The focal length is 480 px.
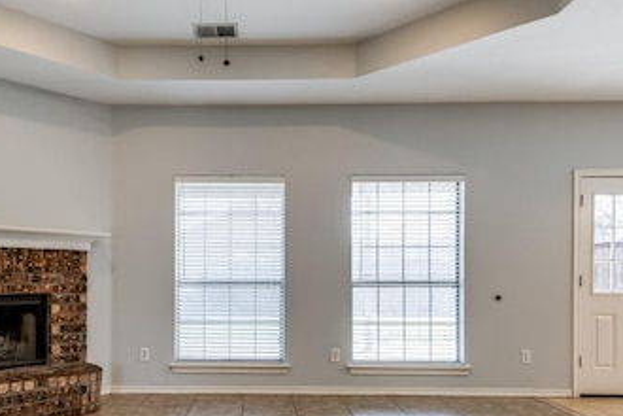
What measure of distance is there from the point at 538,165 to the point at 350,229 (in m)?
1.86

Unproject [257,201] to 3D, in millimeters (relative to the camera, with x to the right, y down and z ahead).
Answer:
(-554, -40, 4705)

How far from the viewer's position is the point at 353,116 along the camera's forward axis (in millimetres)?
4882

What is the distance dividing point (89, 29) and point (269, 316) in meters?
2.85

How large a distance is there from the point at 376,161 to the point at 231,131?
141 cm

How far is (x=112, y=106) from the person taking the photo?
460cm

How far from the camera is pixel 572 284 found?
4.83 metres

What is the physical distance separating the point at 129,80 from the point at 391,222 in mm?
2677

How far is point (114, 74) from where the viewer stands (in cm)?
400

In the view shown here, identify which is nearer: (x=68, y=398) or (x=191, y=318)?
(x=68, y=398)

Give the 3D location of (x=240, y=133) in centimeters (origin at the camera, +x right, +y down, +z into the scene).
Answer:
(-72, -68, 473)

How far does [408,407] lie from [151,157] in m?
3.26

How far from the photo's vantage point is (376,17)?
3.90 m

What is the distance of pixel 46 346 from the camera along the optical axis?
382 cm

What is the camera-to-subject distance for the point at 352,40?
167 inches

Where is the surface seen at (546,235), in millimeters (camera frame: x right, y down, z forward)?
(2146, 305, 4897)

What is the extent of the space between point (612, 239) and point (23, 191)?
5380 millimetres

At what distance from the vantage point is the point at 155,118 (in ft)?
15.3

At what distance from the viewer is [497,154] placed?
497cm

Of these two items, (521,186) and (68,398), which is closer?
(68,398)

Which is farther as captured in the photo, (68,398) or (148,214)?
(148,214)
